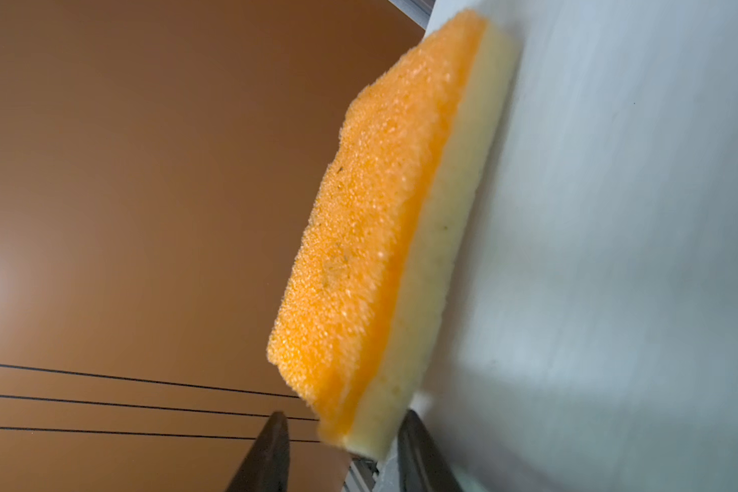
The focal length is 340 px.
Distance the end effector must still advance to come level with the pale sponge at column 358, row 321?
0.013 meters
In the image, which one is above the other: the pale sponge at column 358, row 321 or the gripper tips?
the pale sponge at column 358, row 321
